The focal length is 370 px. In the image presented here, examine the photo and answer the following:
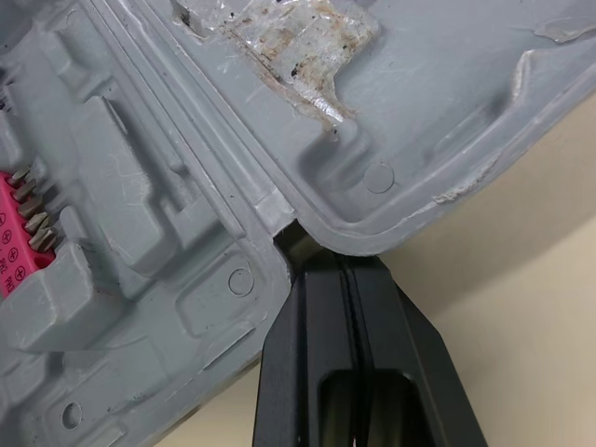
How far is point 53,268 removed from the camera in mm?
113

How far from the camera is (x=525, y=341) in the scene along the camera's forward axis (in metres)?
0.090

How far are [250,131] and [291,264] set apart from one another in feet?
0.124

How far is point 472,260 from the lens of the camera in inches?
3.81

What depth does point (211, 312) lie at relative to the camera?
4.13 inches

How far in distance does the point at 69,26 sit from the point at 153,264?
12.1cm

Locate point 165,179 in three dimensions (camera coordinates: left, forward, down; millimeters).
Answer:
(42, 114, -14)

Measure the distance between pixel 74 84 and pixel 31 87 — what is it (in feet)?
0.094

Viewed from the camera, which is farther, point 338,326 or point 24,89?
point 24,89

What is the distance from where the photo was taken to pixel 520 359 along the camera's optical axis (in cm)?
8.9

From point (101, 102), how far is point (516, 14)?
126 mm

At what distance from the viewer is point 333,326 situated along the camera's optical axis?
6.4 centimetres

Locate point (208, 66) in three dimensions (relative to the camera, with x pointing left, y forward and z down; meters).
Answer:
(0.028, 0.110, -0.047)

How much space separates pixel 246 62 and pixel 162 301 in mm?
76

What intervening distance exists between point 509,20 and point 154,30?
0.107m

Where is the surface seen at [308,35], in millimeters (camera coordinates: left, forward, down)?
(-3, 110, -57)

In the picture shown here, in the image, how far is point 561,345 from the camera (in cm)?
8.7

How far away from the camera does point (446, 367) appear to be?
6.1cm

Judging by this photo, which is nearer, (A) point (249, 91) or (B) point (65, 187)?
(A) point (249, 91)

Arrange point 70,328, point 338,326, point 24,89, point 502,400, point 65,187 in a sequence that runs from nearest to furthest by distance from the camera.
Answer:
point 338,326 < point 502,400 < point 70,328 < point 65,187 < point 24,89

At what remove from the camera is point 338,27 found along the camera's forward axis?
0.355 feet

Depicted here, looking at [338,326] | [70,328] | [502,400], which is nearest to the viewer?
[338,326]

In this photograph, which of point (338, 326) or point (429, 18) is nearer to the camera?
point (338, 326)
